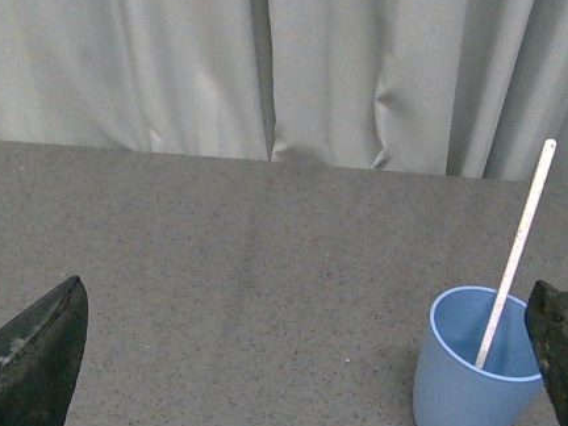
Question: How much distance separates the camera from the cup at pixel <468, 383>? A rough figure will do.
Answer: 32 centimeters

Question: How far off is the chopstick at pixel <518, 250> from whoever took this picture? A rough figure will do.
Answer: 32 centimeters

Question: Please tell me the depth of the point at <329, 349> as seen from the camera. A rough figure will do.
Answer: 45 centimeters

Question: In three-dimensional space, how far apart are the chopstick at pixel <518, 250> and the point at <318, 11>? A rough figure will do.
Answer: 37 centimeters

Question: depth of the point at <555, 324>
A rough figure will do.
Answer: 9 centimeters

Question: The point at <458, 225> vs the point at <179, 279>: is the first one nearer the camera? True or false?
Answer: False

